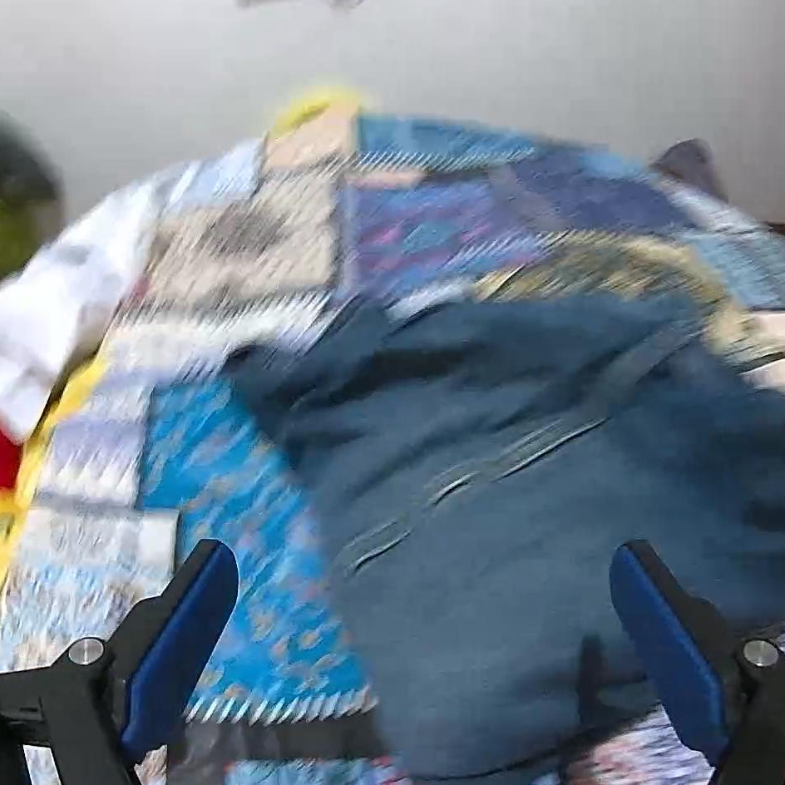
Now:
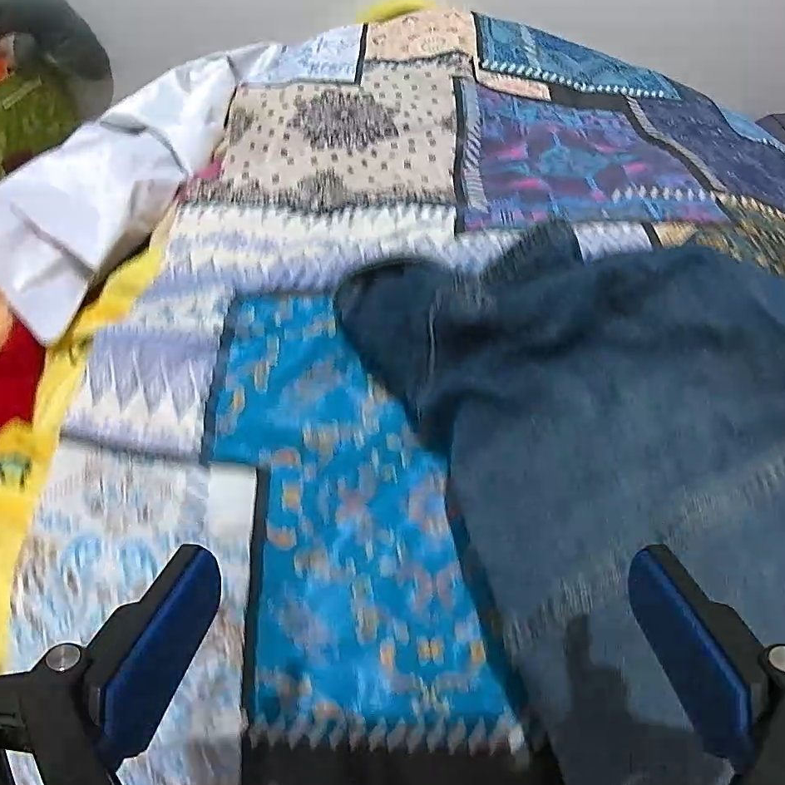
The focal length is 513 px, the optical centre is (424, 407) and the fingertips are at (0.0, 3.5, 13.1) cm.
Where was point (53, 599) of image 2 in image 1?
[28, 607]
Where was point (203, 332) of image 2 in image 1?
[134, 415]
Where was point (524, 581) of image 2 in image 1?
[357, 575]
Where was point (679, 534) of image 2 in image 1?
[439, 513]
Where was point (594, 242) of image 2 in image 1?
[426, 300]
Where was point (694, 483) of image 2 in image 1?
[453, 471]
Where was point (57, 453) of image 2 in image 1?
[31, 513]
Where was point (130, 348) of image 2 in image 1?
[82, 432]
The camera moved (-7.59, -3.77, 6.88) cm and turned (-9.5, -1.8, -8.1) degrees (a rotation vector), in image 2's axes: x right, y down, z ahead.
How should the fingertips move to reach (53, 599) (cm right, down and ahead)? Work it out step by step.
In image 1: (28, 607)
Lens distortion: noticeable, but triangulation still works here
Corrected for the turn = (28, 607) rotated by (9.5, 1.8, 8.1) degrees = (51, 459)
Shift in y = 459 − 599 = -140 px
Pixels from centre = 459 − 407 = 52 px
Depth = (focal length × move down − pixels from centre × move ahead) / shift = (513 × (-3.77) − 52 × 6.88) / (-140) = (-1934.01 − 357.76) / (-140) = -2291.77 / (-140) = 16.4 cm
Right of the camera ≈ -15.8 cm
Down from the camera ≈ 8.2 cm
From the fingertips = (right, down, depth) − fingertips = (-15.8, 8.2, 16.4) − (0.0, 3.5, 13.1) = (-15.8, 4.7, 3.3) cm
Between the fingers? no
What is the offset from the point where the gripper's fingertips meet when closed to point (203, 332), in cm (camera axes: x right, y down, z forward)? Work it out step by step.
In image 1: (134, 415)
Lens distortion: too large to triangulate
Depth ≈ 27.5 cm
Right of the camera ≈ -12.8 cm
Down from the camera ≈ -4.4 cm
From the fingertips = (right, down, depth) − fingertips = (-12.8, -4.4, 27.5) − (0.0, 3.5, 13.1) = (-12.8, -7.9, 14.4) cm
Between the fingers? no
